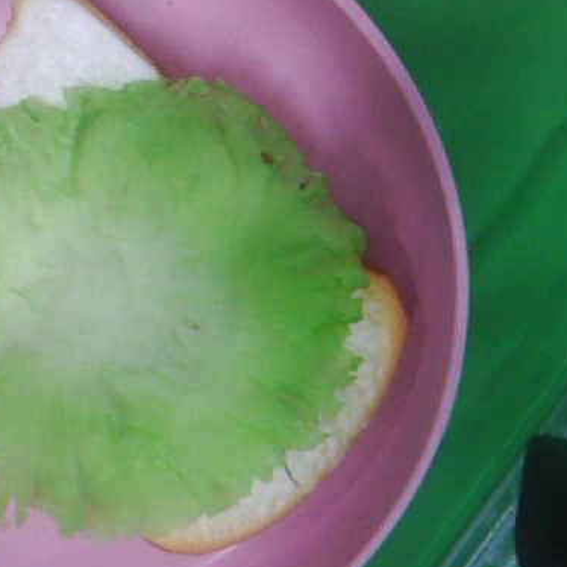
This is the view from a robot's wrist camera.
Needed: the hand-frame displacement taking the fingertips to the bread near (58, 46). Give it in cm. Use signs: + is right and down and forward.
-3.9, -6.4, 6.9
